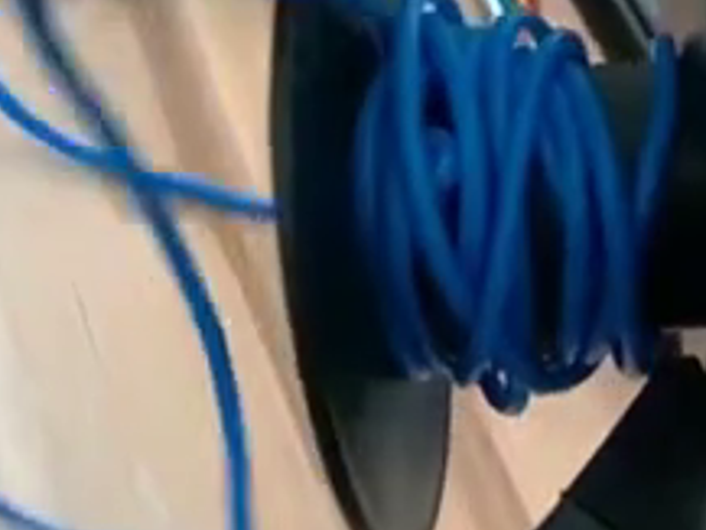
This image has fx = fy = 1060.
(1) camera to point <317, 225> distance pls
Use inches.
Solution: Roughly 4.0 in.
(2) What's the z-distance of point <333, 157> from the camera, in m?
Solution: Looks like 0.105 m.
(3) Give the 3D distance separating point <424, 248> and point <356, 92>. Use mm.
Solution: Straight line: 18 mm.
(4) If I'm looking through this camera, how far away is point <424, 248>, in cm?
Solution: I'd say 10.2 cm.
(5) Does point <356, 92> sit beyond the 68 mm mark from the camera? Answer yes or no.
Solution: yes
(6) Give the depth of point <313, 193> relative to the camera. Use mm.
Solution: 103 mm or so.
